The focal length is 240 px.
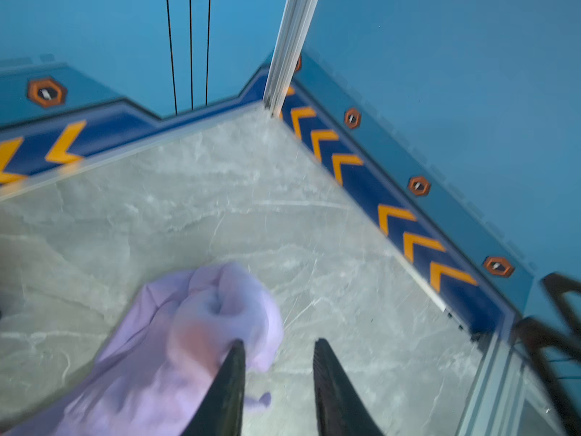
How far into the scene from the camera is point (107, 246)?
0.367 m

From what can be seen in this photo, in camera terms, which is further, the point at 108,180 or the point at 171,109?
the point at 171,109

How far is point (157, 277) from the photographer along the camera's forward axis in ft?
1.216

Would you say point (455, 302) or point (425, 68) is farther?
point (455, 302)

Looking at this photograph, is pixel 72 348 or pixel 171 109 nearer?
pixel 72 348

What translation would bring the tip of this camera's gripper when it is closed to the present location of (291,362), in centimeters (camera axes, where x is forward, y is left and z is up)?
(28.3, -0.4, -15.8)

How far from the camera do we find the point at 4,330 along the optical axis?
289mm

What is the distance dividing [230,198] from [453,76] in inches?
16.68

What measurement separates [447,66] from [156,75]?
0.488 metres

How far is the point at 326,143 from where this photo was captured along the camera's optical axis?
629 mm

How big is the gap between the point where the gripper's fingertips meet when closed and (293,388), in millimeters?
327

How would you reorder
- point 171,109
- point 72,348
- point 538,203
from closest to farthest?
point 72,348 → point 538,203 → point 171,109

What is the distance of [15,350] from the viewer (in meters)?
0.285

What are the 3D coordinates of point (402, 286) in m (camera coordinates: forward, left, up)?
(0.510, -0.229, -0.132)

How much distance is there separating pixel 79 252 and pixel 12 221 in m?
0.104

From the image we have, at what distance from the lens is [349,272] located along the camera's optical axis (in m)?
0.485

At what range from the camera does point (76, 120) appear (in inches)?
15.00

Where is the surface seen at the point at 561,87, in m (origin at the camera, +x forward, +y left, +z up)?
(0.323, -0.349, 0.158)

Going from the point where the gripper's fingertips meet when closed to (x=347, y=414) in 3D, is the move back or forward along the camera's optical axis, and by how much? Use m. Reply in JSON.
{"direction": "back", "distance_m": 0.030}

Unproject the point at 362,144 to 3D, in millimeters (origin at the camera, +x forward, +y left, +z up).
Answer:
(559, -163, 157)

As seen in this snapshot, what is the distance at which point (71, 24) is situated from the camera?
0.973 feet

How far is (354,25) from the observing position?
1.504 feet

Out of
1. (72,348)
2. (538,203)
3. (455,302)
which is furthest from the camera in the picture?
(455,302)

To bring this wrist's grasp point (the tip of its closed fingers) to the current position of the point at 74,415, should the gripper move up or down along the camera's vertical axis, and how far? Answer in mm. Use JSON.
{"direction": "down", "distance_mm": 141}

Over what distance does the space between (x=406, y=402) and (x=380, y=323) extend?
0.113 meters

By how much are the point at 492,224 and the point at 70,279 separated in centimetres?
68.5

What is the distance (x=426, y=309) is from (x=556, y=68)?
15.75 inches
